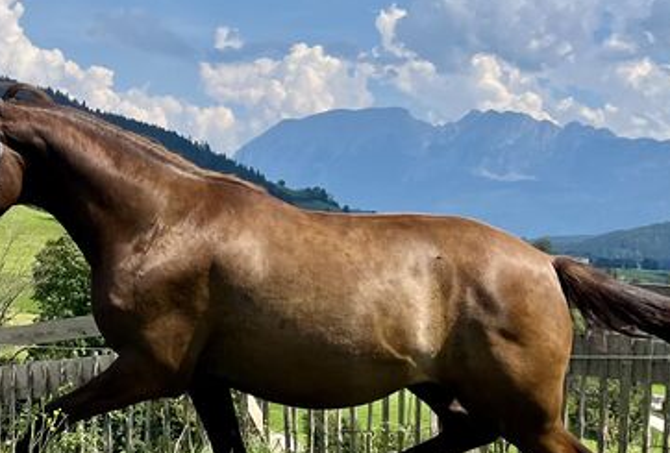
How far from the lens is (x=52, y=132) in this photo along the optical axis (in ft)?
16.3

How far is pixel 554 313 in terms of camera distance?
5069 millimetres

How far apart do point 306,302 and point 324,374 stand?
376 mm

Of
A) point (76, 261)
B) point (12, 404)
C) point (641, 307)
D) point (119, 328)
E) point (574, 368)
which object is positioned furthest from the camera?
point (76, 261)

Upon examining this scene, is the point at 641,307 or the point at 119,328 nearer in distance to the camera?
the point at 119,328

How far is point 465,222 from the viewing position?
5.22 m

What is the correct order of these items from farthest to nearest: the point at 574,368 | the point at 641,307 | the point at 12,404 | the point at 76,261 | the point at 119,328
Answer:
the point at 76,261 → the point at 12,404 → the point at 574,368 → the point at 641,307 → the point at 119,328

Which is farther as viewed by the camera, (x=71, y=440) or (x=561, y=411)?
(x=71, y=440)

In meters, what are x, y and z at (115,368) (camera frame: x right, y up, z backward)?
(-1.05, -0.68, -4.55)

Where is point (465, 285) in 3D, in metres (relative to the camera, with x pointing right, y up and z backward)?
(0.67, -0.31, -4.95)

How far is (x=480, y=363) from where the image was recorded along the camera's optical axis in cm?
489

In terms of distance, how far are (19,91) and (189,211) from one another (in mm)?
1196

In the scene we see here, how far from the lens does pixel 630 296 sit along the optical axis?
5467 millimetres

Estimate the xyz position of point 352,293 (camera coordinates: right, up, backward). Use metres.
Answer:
(0.09, -0.33, -4.77)

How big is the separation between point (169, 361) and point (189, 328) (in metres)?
0.19

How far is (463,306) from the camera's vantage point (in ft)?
16.2

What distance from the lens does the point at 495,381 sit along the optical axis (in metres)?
4.89

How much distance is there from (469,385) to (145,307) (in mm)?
1694

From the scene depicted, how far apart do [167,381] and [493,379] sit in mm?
1641

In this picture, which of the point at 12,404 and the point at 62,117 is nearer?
the point at 62,117

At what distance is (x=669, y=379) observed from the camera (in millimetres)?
6719

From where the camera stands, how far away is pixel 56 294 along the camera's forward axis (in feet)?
138

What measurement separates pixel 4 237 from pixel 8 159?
240 ft
